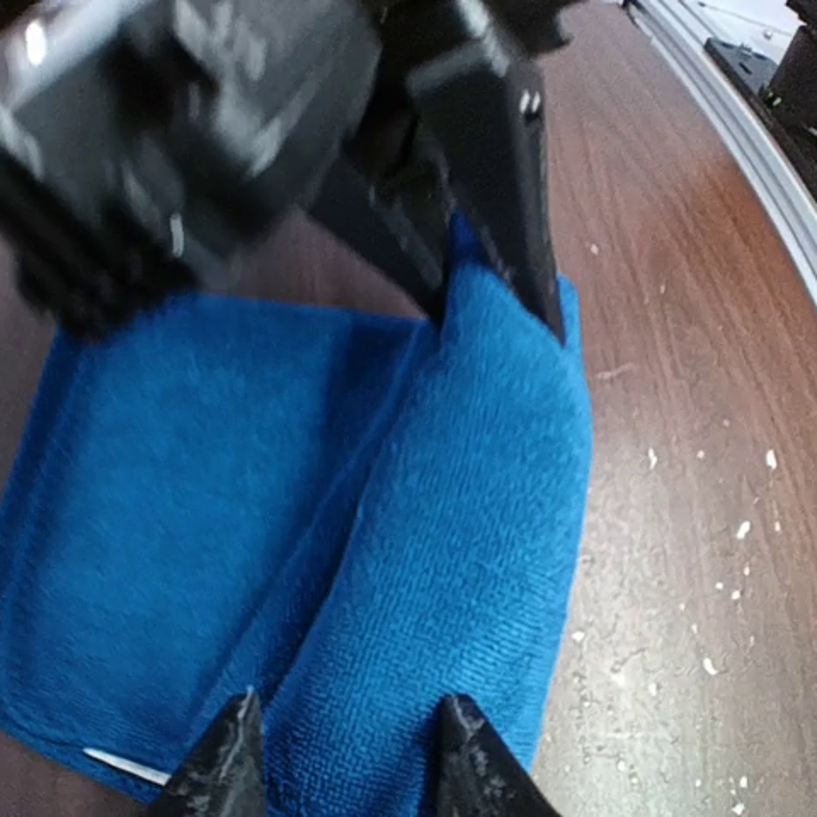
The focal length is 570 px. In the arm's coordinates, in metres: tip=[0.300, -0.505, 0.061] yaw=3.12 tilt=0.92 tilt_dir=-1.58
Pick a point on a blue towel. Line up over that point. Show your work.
Blue towel: at (319, 509)
Spot straight below the gripper: (349, 722)
Gap right in the picture ≈ -0.009 m
Gap up in the picture ≈ 0.055 m
Picture right, in the arm's axes = (cos(yaw), sin(yaw)) = (cos(3.12), sin(3.12)) = (-1.000, 0.022)
Picture up, in the arm's axes = (-sin(yaw), cos(yaw)) = (-0.022, -1.000)
Move = gap right × picture right + gap up × picture up = -0.009 × (-1.000, 0.022) + 0.055 × (-0.022, -1.000) = (0.008, -0.055) m
Target = tip + move = (0.300, -0.505) + (0.008, -0.055) = (0.308, -0.560) m
Length of the move = √(0.008² + (-0.055)²) = 0.056 m
Lined up before moving (within 0.02 m)? 0.056 ≥ 0.02, so no
